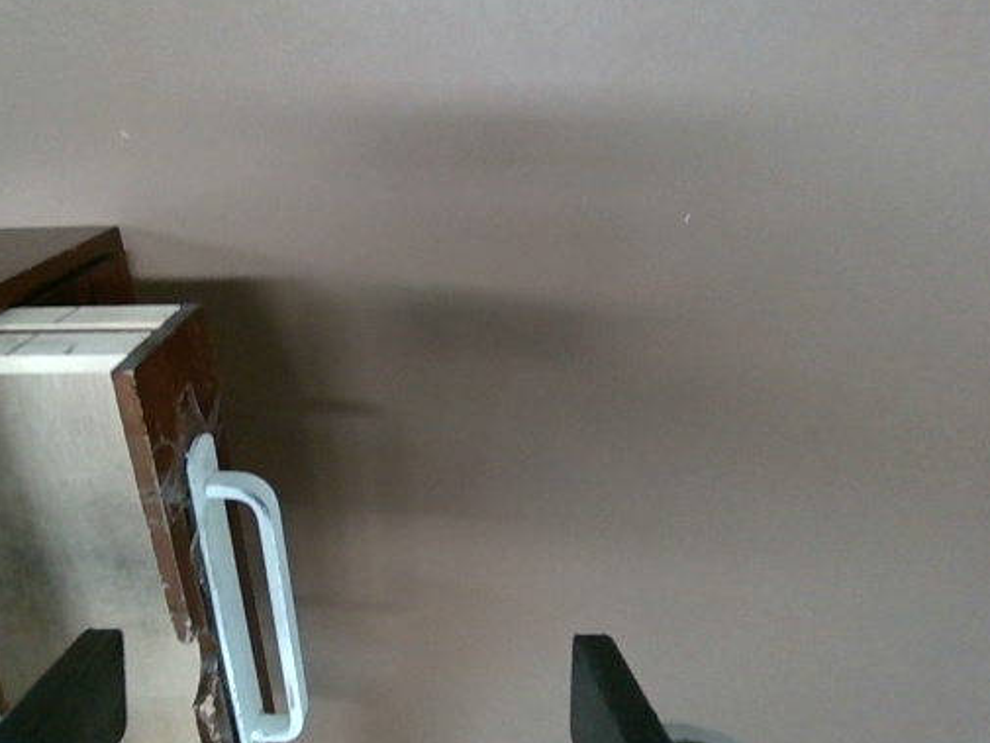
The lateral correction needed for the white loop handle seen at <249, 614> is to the left.
